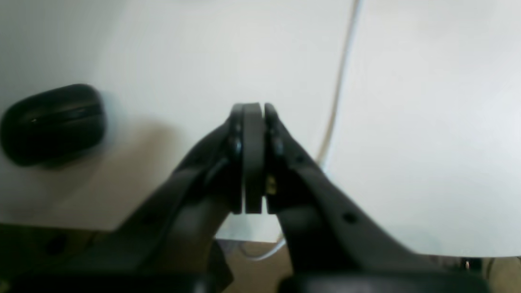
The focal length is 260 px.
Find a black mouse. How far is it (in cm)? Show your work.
Location: (52, 123)
Edge pixels: (1, 144), (104, 112)
Apparent size = sqrt((104 - 1)^2 + (144 - 112)^2) = 108 px
Real size ≈ 10.2 cm
Distance = focal length * real size / apparent size = 260 * 10.2 / 108 = 24.6 cm
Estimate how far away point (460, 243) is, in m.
0.17
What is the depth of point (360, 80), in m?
0.19
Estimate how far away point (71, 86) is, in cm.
23.9
